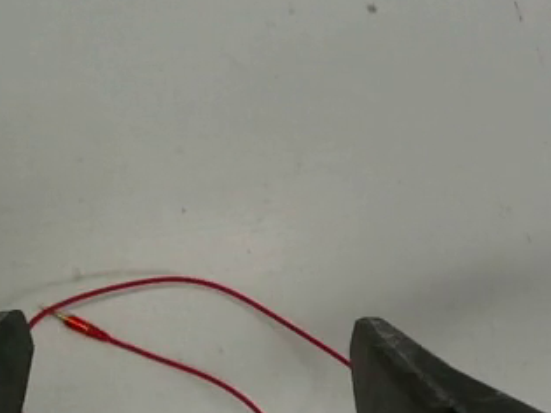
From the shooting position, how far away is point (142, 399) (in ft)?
1.161

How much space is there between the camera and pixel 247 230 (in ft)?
1.284

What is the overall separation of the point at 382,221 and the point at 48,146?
19.9cm

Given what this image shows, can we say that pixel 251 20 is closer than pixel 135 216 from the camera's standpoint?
No

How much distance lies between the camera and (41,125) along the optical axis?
1.190ft

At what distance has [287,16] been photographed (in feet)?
1.395

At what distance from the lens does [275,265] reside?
1.290 feet

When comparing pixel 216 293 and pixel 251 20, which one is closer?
pixel 216 293

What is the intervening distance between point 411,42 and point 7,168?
0.261 metres

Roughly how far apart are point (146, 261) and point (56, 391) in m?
0.082

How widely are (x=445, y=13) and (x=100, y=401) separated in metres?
0.324

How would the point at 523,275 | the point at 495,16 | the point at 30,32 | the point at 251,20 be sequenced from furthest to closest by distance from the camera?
the point at 495,16, the point at 523,275, the point at 251,20, the point at 30,32

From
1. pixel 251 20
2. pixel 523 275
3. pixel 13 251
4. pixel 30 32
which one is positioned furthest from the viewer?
pixel 523 275

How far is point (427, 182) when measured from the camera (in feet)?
1.434

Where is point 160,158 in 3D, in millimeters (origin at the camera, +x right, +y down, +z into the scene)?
(-65, -27, 382)

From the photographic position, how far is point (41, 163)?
359mm

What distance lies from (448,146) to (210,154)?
155mm

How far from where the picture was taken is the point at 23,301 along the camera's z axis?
0.343 metres

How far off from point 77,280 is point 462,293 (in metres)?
0.232

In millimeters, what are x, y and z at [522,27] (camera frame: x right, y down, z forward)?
(164, -119, 484)

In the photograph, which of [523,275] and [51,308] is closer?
[51,308]

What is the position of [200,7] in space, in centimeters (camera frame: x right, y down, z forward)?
(-4.5, -11.6, 40.7)

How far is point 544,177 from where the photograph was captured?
18.41 inches
